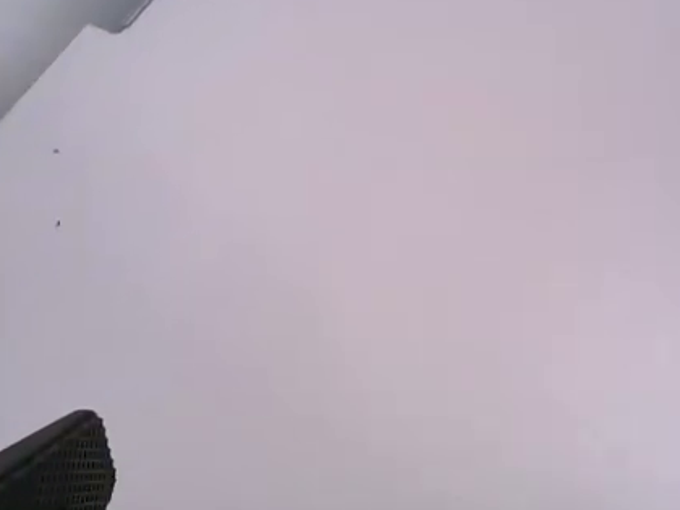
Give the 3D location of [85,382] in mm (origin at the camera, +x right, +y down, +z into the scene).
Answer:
(-112, 56, 298)

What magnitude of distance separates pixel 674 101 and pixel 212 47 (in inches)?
9.67

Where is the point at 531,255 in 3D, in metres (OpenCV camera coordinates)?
(0.081, 0.000, 0.259)

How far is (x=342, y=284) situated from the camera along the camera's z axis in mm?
280

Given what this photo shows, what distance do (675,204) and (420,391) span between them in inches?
5.15

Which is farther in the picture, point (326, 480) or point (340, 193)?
point (340, 193)

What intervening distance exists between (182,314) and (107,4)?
24.7 centimetres

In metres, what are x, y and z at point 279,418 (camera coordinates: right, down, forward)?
(-0.024, 0.066, 0.265)

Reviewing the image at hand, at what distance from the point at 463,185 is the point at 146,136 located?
0.575 ft

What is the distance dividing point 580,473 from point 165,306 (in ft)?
0.626

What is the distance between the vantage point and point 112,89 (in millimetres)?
369

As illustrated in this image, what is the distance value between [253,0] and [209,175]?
0.384 feet

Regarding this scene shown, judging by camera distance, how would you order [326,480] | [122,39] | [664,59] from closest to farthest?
[326,480], [664,59], [122,39]

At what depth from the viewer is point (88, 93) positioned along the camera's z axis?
37.5cm

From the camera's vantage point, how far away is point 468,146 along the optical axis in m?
0.287

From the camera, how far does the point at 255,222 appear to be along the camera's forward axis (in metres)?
0.305

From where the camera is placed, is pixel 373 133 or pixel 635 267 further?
pixel 373 133

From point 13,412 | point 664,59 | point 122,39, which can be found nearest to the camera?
point 664,59

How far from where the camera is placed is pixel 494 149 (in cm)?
28.3

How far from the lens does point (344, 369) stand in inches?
10.41

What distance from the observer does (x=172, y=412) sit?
0.280m

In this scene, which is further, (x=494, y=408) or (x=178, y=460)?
(x=178, y=460)

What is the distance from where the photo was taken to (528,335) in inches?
9.72
